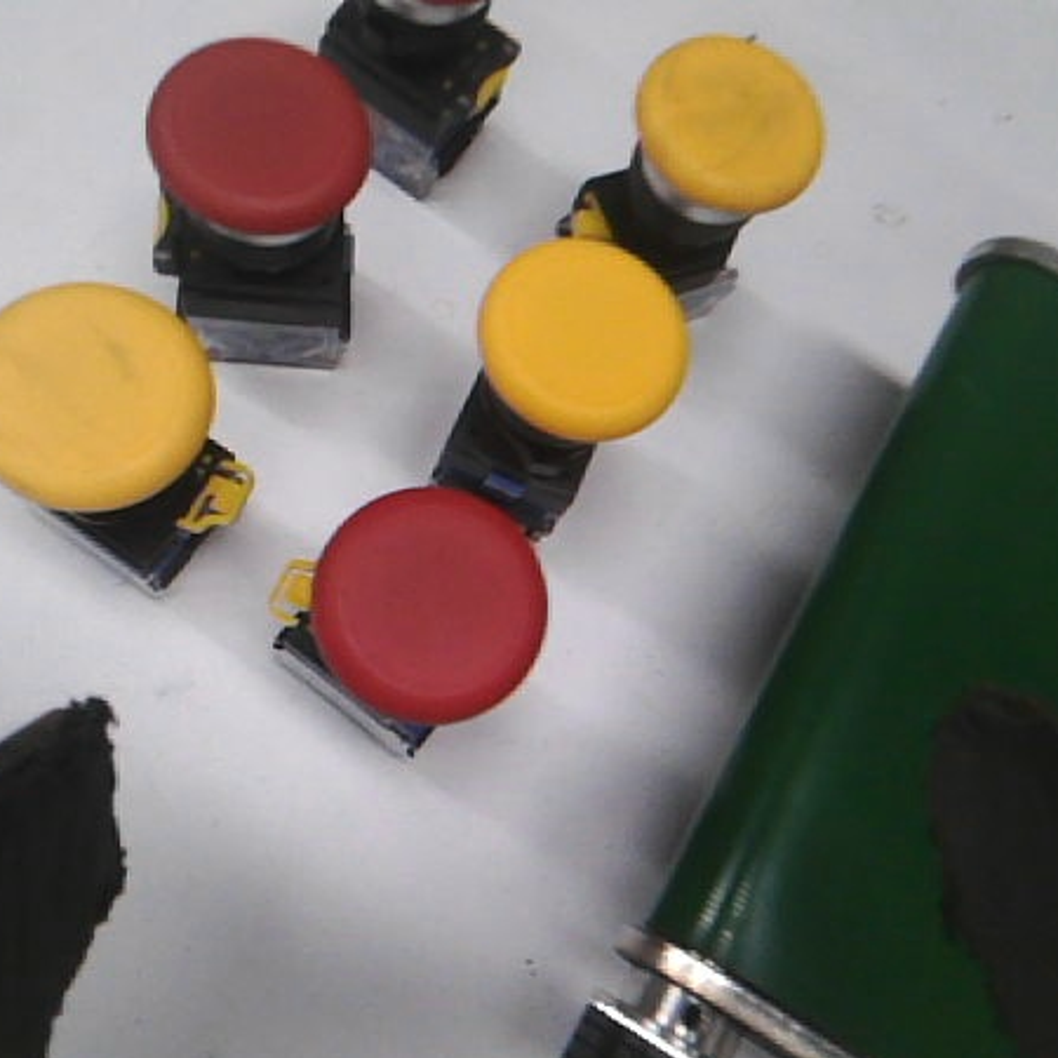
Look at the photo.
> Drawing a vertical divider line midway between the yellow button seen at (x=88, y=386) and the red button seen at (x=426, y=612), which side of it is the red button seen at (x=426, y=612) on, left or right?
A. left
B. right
B
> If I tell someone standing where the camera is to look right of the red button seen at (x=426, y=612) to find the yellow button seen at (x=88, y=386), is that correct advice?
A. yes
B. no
B
